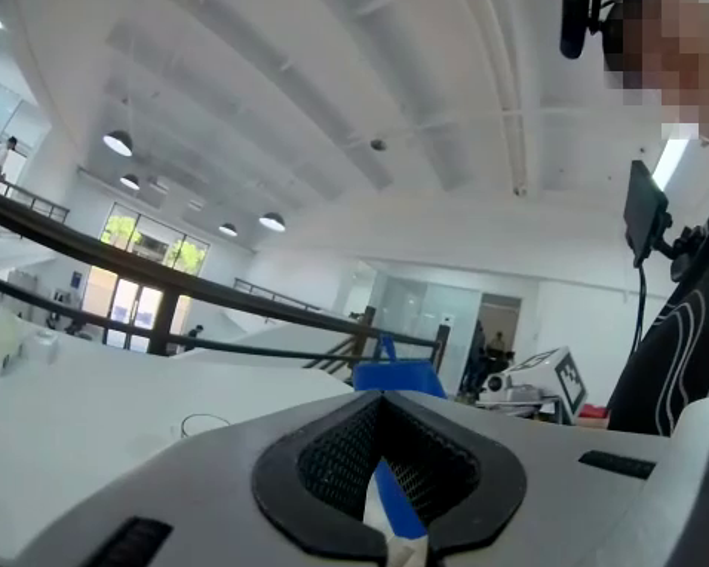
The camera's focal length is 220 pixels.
So which is further, the surface at (459, 334) or the blue cloth @ (398, 380)?
The surface at (459, 334)
Between the surface at (438, 177) and the surface at (515, 266), which is further from where the shot was taken?
The surface at (438, 177)
For this image, is the camera closer to the surface at (405, 256) or not, when compared with the surface at (404, 383)? Reply YES or NO.
NO
